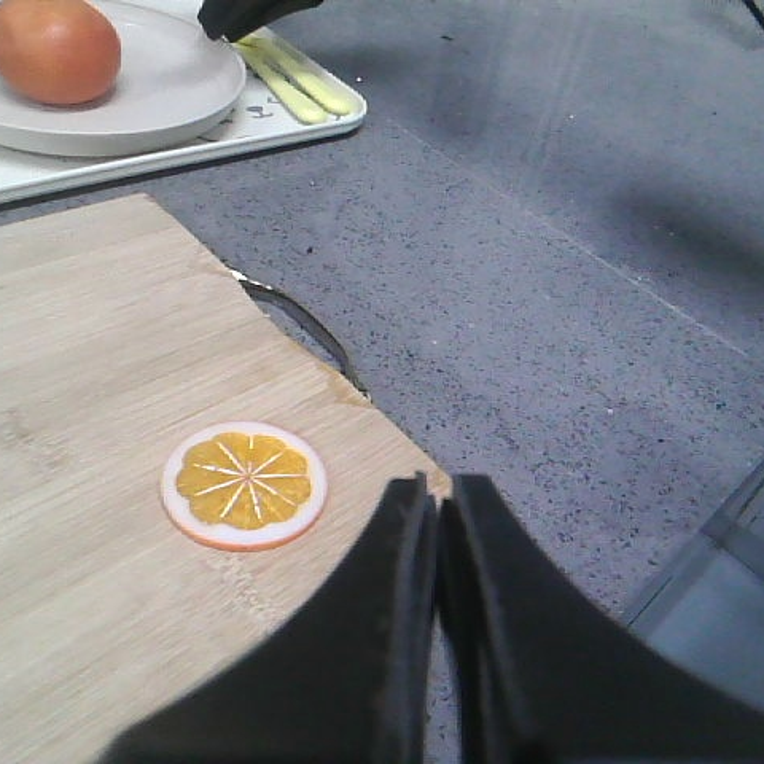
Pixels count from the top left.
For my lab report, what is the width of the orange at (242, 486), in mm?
57 mm
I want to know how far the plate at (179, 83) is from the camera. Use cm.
54.1 cm
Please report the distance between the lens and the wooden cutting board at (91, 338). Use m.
0.327 m
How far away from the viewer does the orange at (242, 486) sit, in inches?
11.1 in
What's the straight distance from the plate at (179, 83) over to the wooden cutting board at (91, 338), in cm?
28.0 cm
